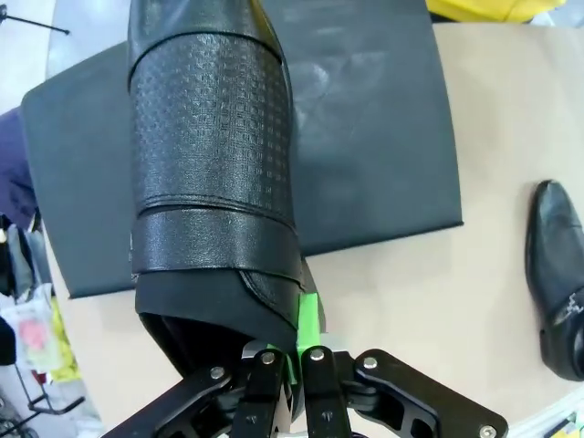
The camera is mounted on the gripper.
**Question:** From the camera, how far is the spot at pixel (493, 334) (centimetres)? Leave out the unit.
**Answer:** 35.9

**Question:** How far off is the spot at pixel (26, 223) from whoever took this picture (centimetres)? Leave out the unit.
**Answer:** 76.7

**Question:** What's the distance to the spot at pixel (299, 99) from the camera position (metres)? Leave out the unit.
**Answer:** 0.280

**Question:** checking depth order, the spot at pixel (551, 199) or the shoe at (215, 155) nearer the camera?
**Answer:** shoe at (215, 155)

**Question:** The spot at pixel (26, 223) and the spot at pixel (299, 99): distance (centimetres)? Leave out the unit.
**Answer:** 95.8

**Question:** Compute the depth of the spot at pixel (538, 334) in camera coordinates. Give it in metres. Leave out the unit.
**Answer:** 0.355

